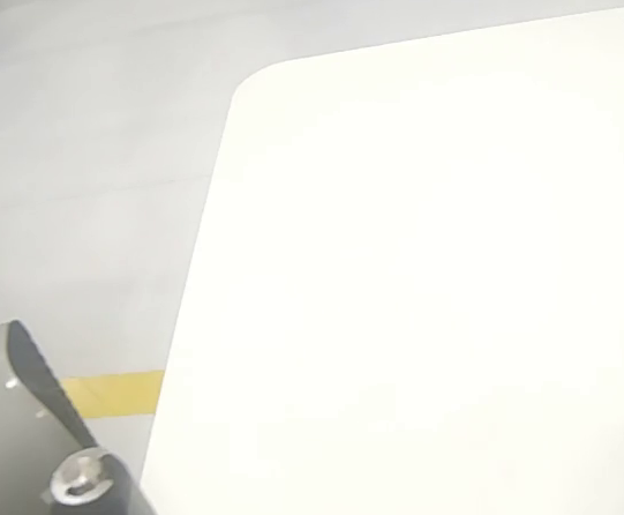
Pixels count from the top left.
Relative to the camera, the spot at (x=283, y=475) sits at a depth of 0.30 meters.
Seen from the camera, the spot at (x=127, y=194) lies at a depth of 1.74 meters.
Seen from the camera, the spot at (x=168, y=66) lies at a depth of 2.16 meters.
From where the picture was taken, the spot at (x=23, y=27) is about 2.76 meters away.
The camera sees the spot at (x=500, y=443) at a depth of 0.27 meters.
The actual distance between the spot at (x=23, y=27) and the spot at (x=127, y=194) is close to 1.52 meters.
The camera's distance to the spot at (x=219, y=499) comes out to 0.30 meters.
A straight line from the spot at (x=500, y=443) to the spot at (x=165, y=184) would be 1.57 meters long.
